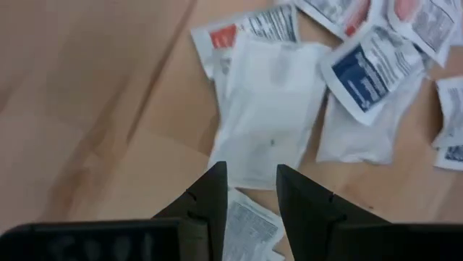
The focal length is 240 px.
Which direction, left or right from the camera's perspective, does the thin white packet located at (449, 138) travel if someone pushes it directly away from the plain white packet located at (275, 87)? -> Right
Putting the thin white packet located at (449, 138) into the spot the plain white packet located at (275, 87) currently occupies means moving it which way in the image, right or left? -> Left
